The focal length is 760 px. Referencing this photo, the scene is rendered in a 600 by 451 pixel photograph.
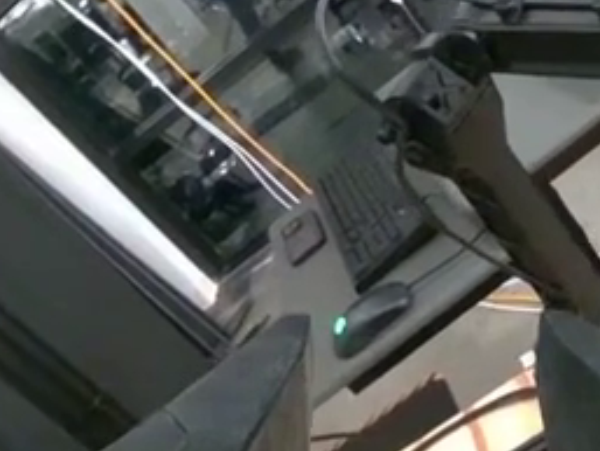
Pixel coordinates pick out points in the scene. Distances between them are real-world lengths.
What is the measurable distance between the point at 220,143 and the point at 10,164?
932 millimetres

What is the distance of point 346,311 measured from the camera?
1.031 m

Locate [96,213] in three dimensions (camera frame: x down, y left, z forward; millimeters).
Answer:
(-56, 935, 3615)

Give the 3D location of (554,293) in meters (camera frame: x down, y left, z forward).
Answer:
(0.055, -0.207, 0.601)

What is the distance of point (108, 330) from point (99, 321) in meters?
0.055

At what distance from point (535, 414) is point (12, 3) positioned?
10.931 ft

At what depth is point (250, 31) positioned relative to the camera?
11.718 feet

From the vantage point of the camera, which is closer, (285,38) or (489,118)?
(489,118)

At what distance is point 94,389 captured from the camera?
2.114 ft

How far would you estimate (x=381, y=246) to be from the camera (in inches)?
43.42

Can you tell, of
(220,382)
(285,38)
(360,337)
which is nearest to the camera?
(220,382)

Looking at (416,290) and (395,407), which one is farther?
(395,407)

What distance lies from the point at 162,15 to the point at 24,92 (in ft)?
2.395

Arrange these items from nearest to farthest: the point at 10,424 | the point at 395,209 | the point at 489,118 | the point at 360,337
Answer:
the point at 489,118, the point at 360,337, the point at 395,209, the point at 10,424

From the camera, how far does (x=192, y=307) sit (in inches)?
136.47

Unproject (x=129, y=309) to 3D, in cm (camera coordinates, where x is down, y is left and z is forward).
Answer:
(36.0, 72.3, 333.4)

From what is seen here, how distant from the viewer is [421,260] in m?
1.056

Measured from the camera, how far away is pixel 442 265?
1.013m

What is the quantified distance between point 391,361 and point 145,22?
2.900 metres

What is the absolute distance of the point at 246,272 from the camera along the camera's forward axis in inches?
142.68

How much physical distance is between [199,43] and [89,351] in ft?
4.857

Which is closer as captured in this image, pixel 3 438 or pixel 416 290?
pixel 416 290

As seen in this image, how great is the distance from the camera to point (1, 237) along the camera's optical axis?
10.466 feet
